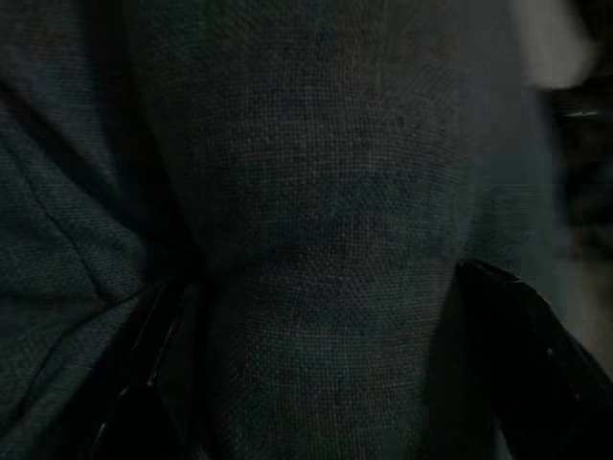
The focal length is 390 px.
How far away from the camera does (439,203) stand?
0.267 ft

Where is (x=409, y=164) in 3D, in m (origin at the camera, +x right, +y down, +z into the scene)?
(0.019, -0.012, 0.073)

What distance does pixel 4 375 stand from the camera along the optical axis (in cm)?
7.1

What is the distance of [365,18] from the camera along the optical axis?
2.63 inches

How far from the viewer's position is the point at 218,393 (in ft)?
0.262

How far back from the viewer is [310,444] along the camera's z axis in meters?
0.075

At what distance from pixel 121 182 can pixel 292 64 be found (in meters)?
0.045

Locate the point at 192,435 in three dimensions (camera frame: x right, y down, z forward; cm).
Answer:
(-2.5, 4.4, 8.1)

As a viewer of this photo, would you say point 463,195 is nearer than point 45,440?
No

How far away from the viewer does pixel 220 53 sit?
0.063m

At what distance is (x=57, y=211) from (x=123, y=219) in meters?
0.012

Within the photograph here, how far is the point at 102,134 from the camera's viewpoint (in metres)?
0.079

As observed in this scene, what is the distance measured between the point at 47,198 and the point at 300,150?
0.174 ft

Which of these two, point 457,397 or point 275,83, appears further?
point 457,397

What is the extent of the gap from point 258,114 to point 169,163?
0.074 ft

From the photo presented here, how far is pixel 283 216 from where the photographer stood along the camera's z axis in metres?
0.070

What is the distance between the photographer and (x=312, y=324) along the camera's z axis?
0.075 meters

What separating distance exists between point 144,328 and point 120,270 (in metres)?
0.020

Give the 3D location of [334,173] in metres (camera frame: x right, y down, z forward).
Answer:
(0.004, -0.009, 0.068)

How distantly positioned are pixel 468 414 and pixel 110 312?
80mm

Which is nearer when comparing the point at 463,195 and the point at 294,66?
the point at 294,66
